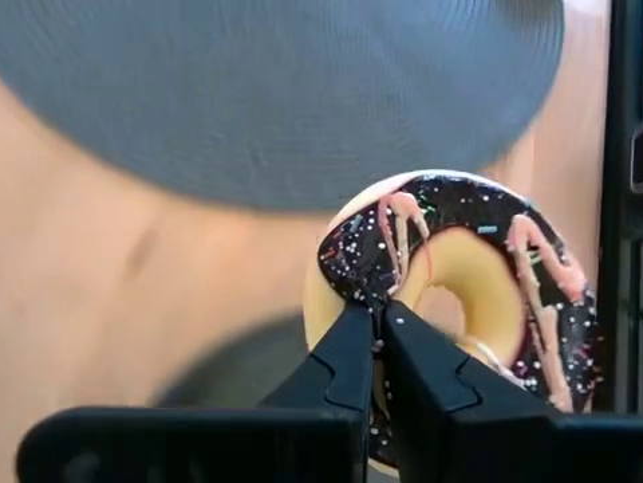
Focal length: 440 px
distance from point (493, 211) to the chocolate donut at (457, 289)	25 mm.
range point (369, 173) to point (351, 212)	128 mm.
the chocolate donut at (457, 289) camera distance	126 mm.
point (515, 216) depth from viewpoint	125 mm.
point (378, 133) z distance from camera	254 mm.
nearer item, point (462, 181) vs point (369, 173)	Point (462, 181).
